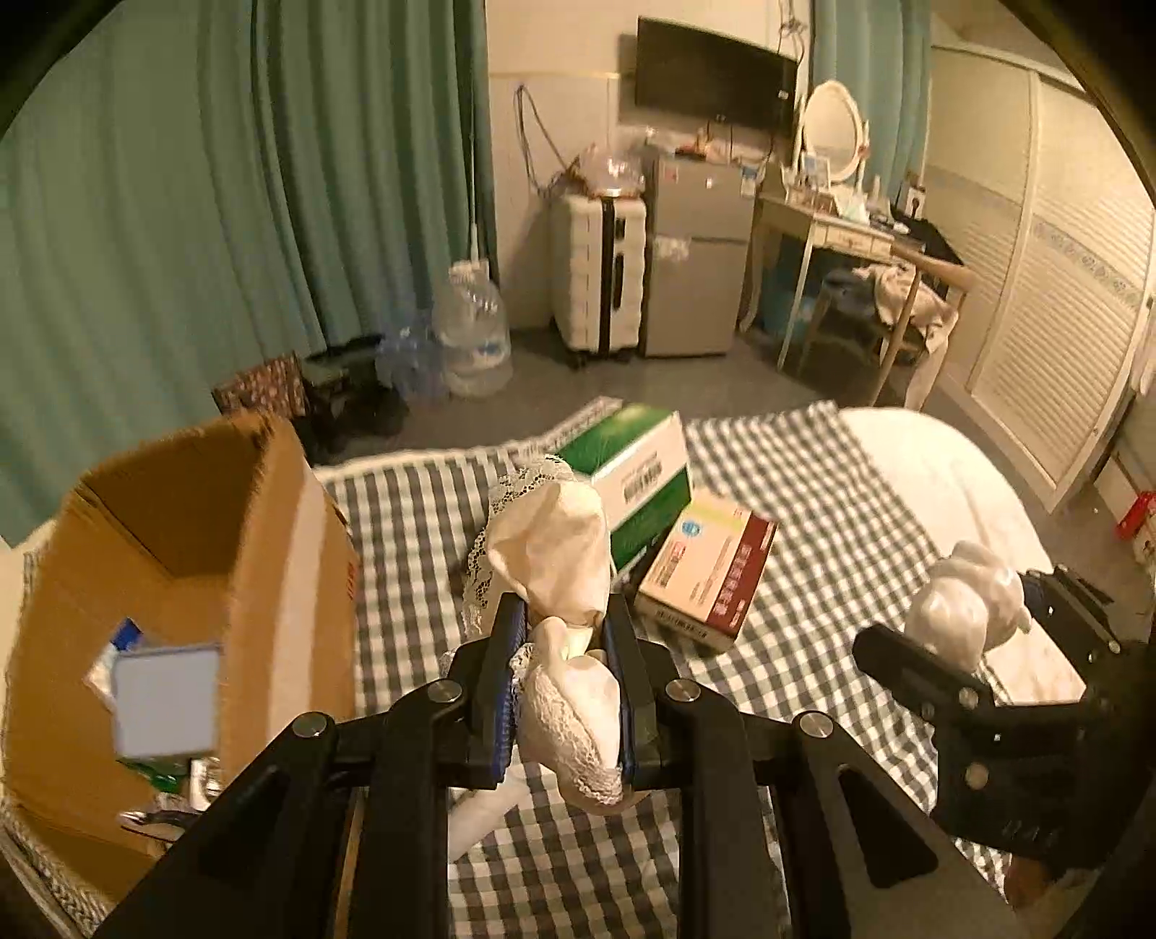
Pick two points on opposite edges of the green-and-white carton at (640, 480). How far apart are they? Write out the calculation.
Physical size ≈ 8.4 cm
Endpoints: (609, 416), (665, 529)
Size in the image = √((665 - 609)² + (529 - 416)²) = 126 px
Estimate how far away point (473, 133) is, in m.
1.264
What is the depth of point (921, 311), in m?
1.021
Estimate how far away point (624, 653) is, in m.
0.090
